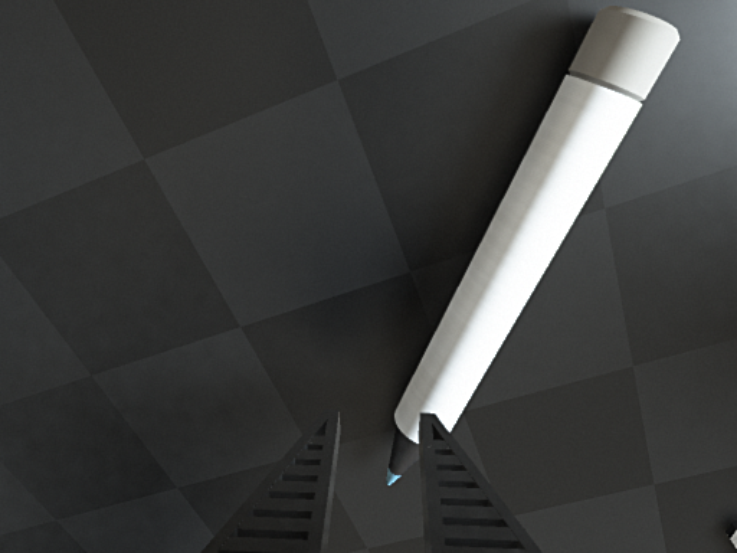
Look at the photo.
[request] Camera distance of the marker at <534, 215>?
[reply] 10.0 cm
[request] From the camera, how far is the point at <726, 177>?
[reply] 11.1 cm
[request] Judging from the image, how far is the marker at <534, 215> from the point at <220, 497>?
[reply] 13.2 cm
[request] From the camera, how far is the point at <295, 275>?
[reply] 12.4 cm
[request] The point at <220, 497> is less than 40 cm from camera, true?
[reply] yes
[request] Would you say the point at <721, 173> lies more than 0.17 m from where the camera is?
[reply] no
